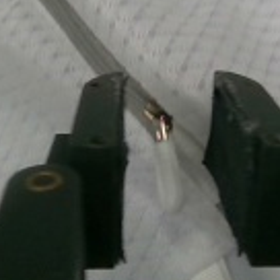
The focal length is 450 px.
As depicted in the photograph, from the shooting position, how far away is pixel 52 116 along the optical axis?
0.497ft

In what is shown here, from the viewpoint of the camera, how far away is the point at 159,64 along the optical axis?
12.8 cm

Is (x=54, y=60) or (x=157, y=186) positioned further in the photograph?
(x=54, y=60)

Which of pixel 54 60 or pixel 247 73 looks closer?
pixel 247 73

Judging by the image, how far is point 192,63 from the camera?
0.424 ft

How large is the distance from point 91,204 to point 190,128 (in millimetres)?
55

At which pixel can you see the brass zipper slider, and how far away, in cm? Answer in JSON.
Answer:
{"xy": [157, 124], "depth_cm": 12.7}

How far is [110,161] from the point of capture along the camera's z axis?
0.076 meters

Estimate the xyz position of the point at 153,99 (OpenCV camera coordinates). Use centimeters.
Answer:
(0.4, -1.2, 13.1)

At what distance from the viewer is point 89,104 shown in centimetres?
9.0

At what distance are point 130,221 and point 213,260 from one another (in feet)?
0.085

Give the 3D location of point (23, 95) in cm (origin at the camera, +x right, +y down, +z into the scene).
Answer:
(-4.2, -1.6, 16.0)

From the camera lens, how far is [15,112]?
15.9 centimetres

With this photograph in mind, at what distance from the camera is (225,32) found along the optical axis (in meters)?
0.139

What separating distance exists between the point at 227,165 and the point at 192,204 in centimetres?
3.0

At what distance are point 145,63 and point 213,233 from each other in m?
0.052

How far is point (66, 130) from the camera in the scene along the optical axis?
14.7 centimetres

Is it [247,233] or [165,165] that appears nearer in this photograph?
[247,233]
